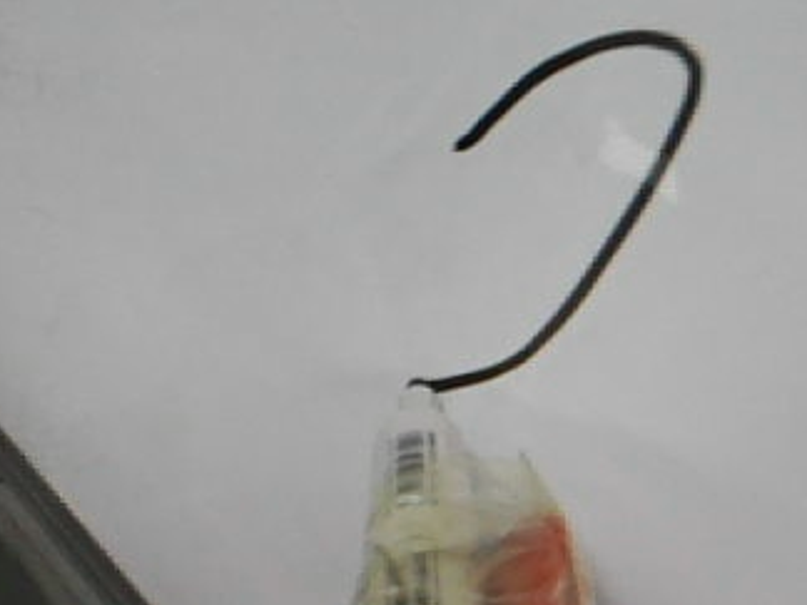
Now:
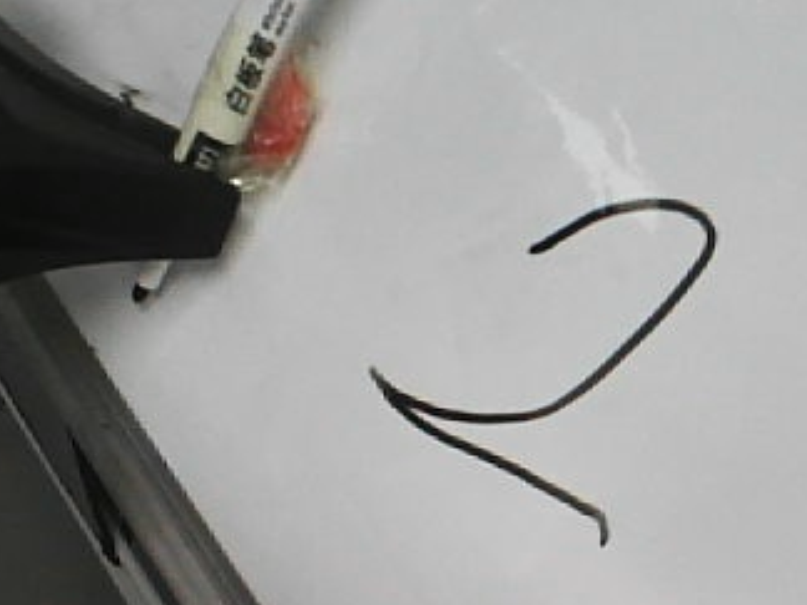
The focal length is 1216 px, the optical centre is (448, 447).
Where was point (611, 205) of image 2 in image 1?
[550, 60]
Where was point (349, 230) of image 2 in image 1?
[232, 173]
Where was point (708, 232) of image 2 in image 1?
[688, 62]
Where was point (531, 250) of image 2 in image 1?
[459, 146]
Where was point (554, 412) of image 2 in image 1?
[525, 356]
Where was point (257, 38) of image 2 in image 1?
moved
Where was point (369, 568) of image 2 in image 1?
out of view
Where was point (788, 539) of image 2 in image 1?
out of view
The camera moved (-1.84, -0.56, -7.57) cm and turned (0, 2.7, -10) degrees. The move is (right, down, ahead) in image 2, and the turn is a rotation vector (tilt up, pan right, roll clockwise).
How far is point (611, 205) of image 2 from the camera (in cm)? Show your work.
Match in image 1: (550, 60)
Lens distortion: small
Corrected for the turn = (550, 60) rotated by (0, -2.7, 10) degrees = (558, 80)
Disparity in y = 80 − 205 = -125 px
Pixels from centre = 80 − 447 = -367 px
Depth = (focal length × move down − pixels from centre × move ahead) / disparity = (1216 × (-0.56) − (-367) × (-7.57)) / (-125) = (-680.96 − 2778.19) / (-125) = -3459.15 / (-125) = 27.7 cm
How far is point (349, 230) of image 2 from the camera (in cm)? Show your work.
Match in image 1: (232, 173)
Lens distortion: small
Corrected for the turn = (232, 173) rotated by (0, -2.7, 10) degrees = (224, 132)
Disparity in x = 224 − 349 = -125 px
Pixels from centre = 224 − 448 = -224 px
Depth = (focal length × move right − pixels from centre × move ahead) / disparity = (1216 × (-1.84) − (-224) × (-7.57)) / (-125) = (-2237.44 − 1695.68) / (-125) = -3933.12 / (-125) = 31.5 cm
